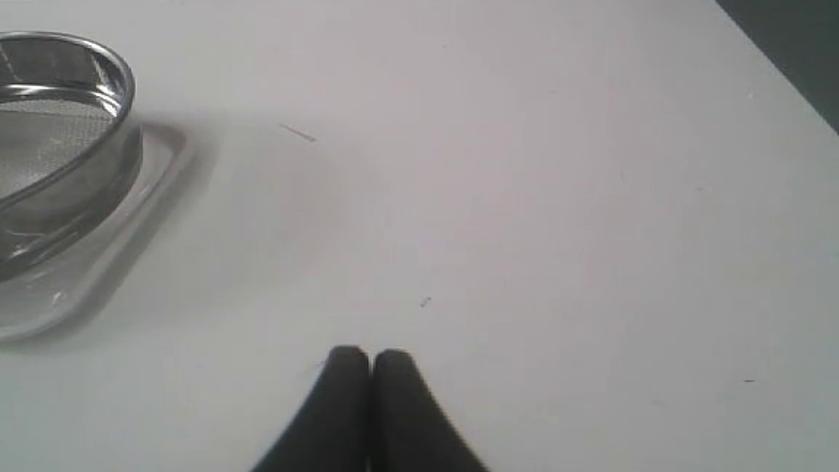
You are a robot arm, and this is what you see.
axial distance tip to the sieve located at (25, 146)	35.5 cm.
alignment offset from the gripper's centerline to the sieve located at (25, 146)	Left: 21.9 cm; down: 5.5 cm.
